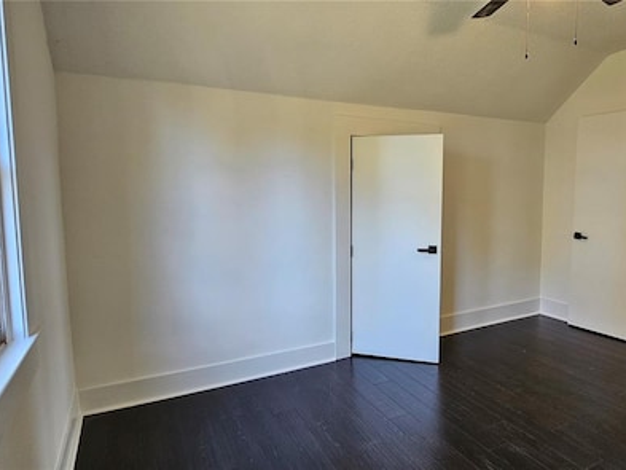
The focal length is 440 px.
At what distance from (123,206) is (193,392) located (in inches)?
51.9

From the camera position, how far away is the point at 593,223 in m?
3.93

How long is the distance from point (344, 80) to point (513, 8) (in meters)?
1.23

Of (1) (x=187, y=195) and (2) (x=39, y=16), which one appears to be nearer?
(2) (x=39, y=16)

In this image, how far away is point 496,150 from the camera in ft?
13.8

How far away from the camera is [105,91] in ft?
9.37

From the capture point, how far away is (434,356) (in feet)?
11.3

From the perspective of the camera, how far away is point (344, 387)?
3110 millimetres

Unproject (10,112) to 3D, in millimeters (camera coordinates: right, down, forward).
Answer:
(-1011, -417, 1667)

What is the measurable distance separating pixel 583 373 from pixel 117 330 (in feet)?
10.8

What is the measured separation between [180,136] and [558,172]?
11.9 feet

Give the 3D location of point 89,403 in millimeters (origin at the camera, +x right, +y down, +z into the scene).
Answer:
(-1343, 1037, 2946)

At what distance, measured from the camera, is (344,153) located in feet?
11.4

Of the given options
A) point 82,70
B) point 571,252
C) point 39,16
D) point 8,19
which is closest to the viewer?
point 8,19

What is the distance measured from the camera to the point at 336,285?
3586 mm

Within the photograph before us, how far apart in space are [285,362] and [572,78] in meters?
3.60

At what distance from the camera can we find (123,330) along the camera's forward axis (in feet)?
9.93

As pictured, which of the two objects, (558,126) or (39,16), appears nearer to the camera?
(39,16)

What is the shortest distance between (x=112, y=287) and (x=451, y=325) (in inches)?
113

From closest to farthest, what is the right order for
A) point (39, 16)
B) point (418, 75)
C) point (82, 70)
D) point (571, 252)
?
point (39, 16), point (82, 70), point (418, 75), point (571, 252)

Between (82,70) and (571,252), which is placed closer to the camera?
(82,70)

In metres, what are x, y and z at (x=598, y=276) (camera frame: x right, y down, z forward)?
(2.72, 0.40, 3.91)

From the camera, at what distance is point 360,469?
86.6 inches
